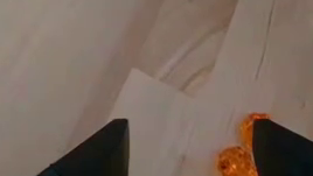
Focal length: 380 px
d(the pumpkins @ (235, 166), the spot at pixel (5, 38)): 15.0 cm.
d(the spot at pixel (95, 47), the spot at pixel (94, 112)): 3.9 cm.
d(the spot at pixel (252, 32), the spot at pixel (258, 161)): 17.0 cm.
d(the spot at pixel (56, 57), the spot at pixel (173, 38)): 7.3 cm.
the pumpkins @ (235, 166) range from camera: 22.2 cm.
the spot at pixel (258, 161) range from camera: 10.2 cm.
nearest pick (the spot at pixel (95, 47), the spot at pixel (252, 32)): The spot at pixel (95, 47).
